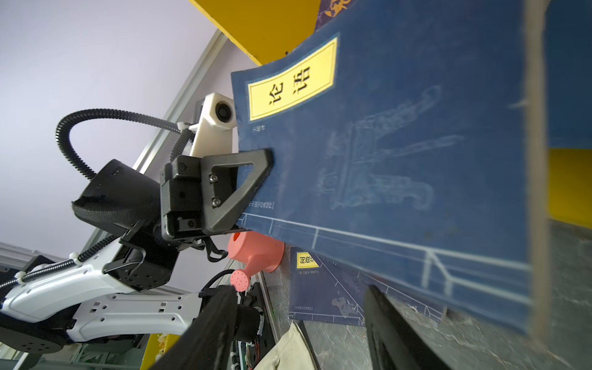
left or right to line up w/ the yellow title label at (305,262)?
My answer: right.

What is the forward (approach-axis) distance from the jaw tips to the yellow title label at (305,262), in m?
The yellow title label at (305,262): 0.258 meters.

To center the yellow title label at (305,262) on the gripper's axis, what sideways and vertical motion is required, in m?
Move the gripper 0.018 meters to the right and 0.262 meters down.

